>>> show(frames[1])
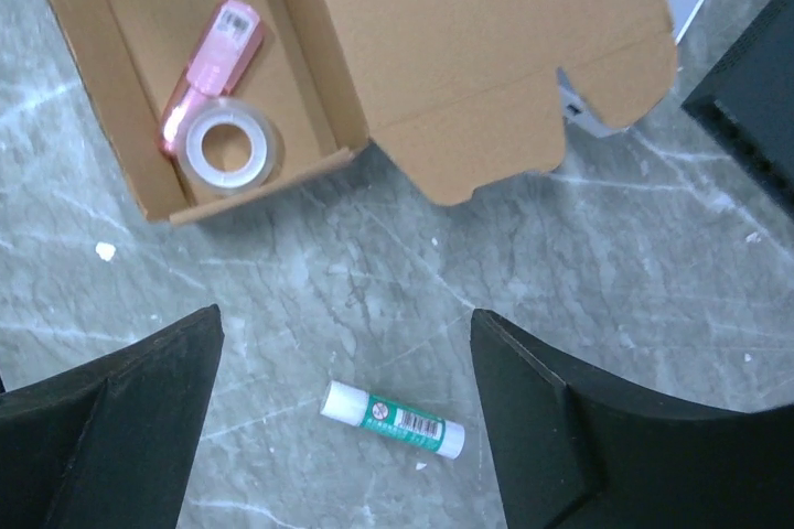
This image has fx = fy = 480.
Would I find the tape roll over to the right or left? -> left
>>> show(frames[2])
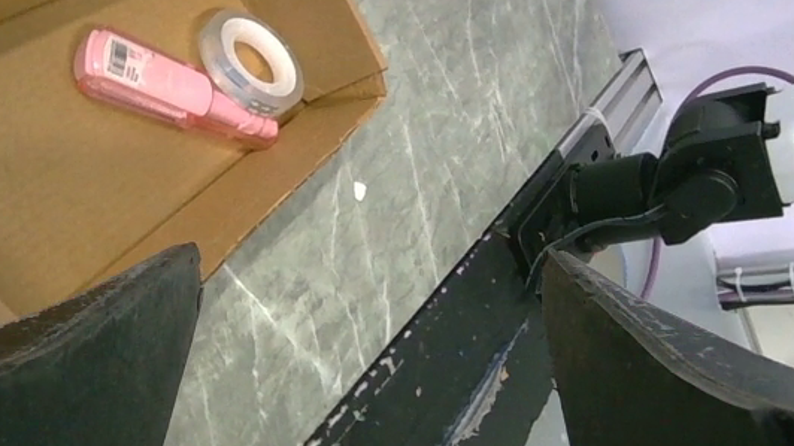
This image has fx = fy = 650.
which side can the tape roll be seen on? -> left
